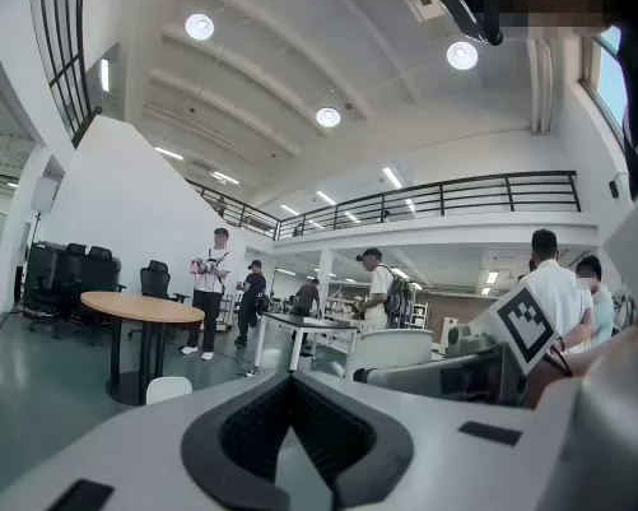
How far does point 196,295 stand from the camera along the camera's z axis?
215.6cm

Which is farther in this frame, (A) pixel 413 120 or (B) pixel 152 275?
(A) pixel 413 120

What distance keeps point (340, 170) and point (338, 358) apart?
4.818 m

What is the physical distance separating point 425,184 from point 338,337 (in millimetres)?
3682

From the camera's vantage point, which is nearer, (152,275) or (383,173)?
(152,275)

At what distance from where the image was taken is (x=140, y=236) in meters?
2.369

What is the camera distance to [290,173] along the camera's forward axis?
6610 mm

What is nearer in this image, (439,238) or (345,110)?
(439,238)

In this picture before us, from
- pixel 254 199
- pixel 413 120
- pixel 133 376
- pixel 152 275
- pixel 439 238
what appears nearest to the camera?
pixel 133 376

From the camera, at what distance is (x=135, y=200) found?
2.341m

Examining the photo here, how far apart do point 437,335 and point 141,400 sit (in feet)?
27.535

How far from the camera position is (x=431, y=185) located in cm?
352.7

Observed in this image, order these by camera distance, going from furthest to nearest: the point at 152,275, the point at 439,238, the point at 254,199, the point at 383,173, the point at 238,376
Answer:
the point at 254,199 → the point at 383,173 → the point at 439,238 → the point at 152,275 → the point at 238,376

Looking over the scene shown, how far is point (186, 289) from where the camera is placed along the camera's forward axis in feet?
9.384

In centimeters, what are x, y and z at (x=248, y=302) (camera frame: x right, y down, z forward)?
(-113.7, 76.3, 293.1)

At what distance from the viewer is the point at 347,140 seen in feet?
17.598

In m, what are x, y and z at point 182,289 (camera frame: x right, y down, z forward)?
(-2.364, 0.556, 2.804)

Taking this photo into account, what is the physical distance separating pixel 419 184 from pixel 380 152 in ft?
4.916

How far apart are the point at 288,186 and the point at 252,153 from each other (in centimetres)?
183.8

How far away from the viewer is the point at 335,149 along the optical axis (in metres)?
5.573

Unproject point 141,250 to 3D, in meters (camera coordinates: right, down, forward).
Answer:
(-2.838, -0.175, 2.360)

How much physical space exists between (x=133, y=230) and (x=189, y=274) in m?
1.241

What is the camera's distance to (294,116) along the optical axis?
16.681 feet
